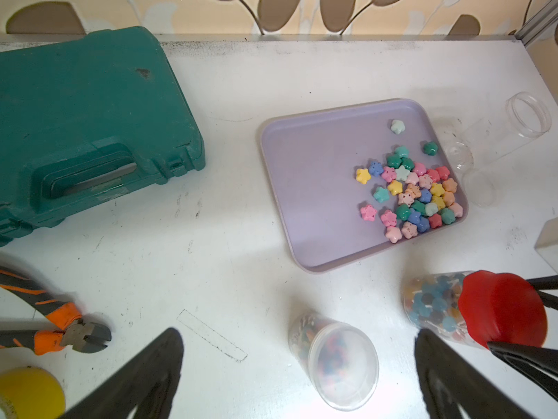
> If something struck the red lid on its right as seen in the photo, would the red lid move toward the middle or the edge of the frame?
the middle
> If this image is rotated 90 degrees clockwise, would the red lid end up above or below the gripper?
below
